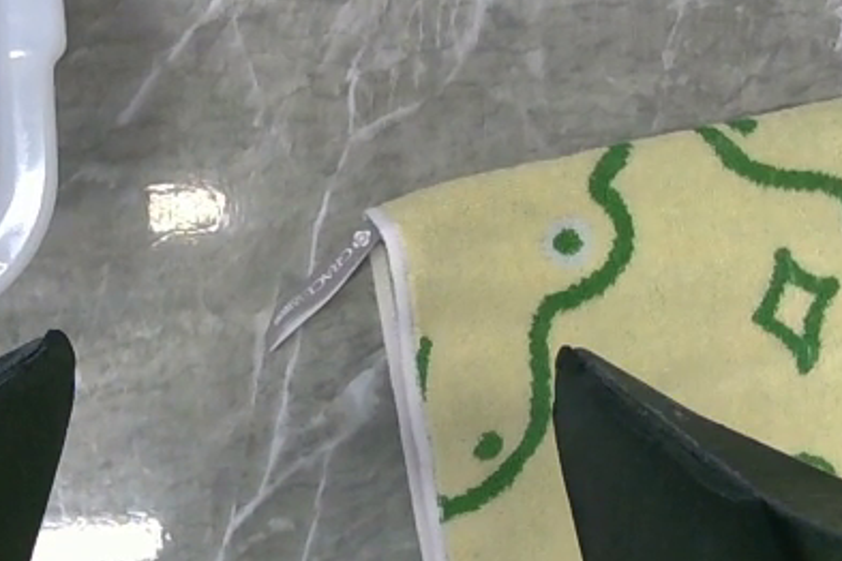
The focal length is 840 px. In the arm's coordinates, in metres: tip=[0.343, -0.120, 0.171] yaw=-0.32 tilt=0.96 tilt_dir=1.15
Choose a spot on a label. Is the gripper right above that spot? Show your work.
Label: at (331, 277)
Going straight down, the gripper lands at: (269, 340)
Offset right in the picture ≈ 0.022 m
Offset up in the picture ≈ 0.023 m
Picture right, in the arm's axes = (cos(yaw), sin(yaw)) = (cos(-0.32), sin(-0.32)) = (0.949, -0.315)
Picture up, in the arm's axes = (-sin(yaw), cos(yaw)) = (0.315, 0.949)
Move = offset right × picture right + offset up × picture up = 0.022 × (0.949, -0.315) + 0.023 × (0.315, 0.949) = (0.028, 0.015) m
New position = tip + move = (0.343, -0.120) + (0.028, 0.015) = (0.371, -0.105) m
Distance to move = √(0.028² + 0.015²) = 0.032 m
Lined up (within 0.02 m)? 0.032 ≥ 0.02, so no
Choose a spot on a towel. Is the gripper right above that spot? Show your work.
Towel: at (783, 268)
Going straight down, the gripper lands at: (269, 340)
Offset right in the picture ≈ 0.197 m
Offset up in the picture ≈ 0.028 m
Picture right, in the arm's axes = (cos(yaw), sin(yaw)) = (cos(-0.32), sin(-0.32)) = (0.949, -0.315)
Picture up, in the arm's axes = (-sin(yaw), cos(yaw)) = (0.315, 0.949)
Move = offset right × picture right + offset up × picture up = 0.197 × (0.949, -0.315) + 0.028 × (0.315, 0.949) = (0.196, -0.035) m
New position = tip + move = (0.343, -0.120) + (0.196, -0.035) = (0.539, -0.155) m
Distance to move = √(0.196² + (-0.035)²) = 0.199 m
Lined up (within 0.02 m)? 0.199 ≥ 0.02, so no
